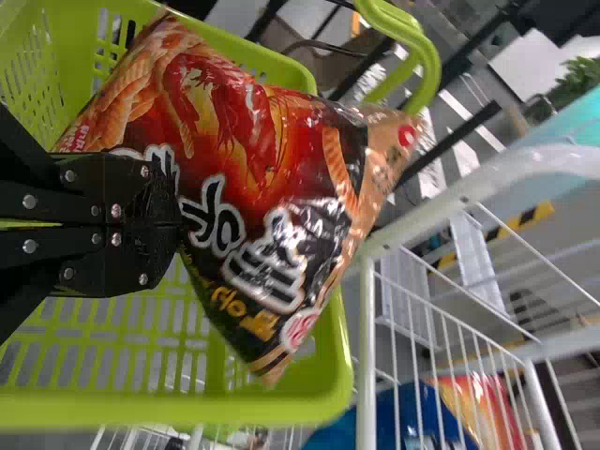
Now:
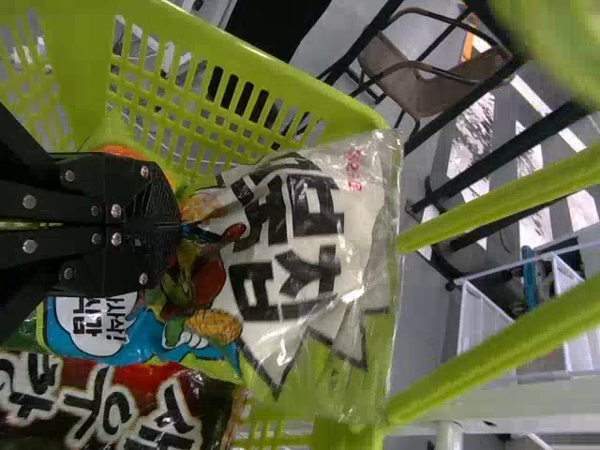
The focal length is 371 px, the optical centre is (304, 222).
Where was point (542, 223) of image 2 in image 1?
[437, 177]
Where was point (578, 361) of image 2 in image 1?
[472, 277]
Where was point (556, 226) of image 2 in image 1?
[448, 178]
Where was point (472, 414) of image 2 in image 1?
[378, 243]
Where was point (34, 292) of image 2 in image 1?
on the gripper
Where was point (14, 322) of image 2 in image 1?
on the gripper
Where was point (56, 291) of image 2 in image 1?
on the gripper
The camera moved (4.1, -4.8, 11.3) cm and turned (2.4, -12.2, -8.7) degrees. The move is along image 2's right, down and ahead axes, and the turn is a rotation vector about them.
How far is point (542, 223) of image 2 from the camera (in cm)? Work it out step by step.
Same point in image 1: (437, 177)
Lens distortion: small
Corrected for the turn = (437, 177) rotated by (-2.4, 12.2, 8.7) degrees = (539, 218)
Parallax in y = 218 − 223 = -5 px, too small to triangulate
Estimated depth ≈ 280.3 cm
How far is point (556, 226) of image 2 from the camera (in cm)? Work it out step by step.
Same point in image 1: (448, 178)
Lens distortion: small
Corrected for the turn = (448, 178) rotated by (-2.4, 12.2, 8.7) degrees = (552, 221)
Parallax in y = 221 − 226 = -5 px, too small to triangulate
Estimated depth ≈ 290.0 cm
